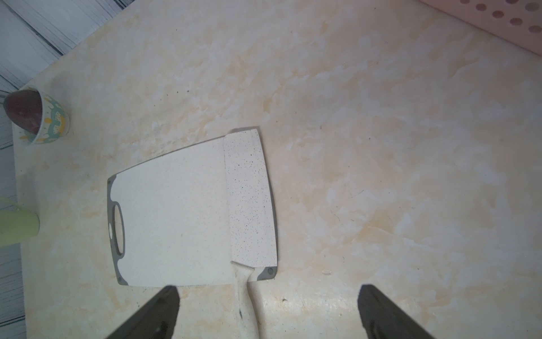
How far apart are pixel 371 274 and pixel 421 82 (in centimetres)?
20.6

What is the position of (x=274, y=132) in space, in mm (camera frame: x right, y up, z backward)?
(8, 54, -261)

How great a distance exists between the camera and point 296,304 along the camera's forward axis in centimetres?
25.0

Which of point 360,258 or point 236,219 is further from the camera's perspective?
point 236,219

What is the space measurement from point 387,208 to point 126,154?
17.20 inches

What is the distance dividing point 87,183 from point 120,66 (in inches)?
9.31

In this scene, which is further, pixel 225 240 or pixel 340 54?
pixel 225 240

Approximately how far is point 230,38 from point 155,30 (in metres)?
0.160

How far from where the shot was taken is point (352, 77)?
0.747ft

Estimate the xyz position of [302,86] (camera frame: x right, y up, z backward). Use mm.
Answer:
(44, 109, -249)

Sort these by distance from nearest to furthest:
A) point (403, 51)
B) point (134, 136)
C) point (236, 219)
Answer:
point (403, 51)
point (236, 219)
point (134, 136)

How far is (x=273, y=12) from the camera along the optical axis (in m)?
0.263

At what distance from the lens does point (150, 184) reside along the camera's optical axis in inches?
13.38

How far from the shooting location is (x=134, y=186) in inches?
13.90

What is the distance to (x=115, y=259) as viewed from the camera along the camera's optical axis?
37.0 centimetres

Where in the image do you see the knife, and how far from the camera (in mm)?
(250,199), 270 mm

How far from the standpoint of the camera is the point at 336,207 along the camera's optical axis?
23.3 centimetres

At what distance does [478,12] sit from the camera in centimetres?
17.7
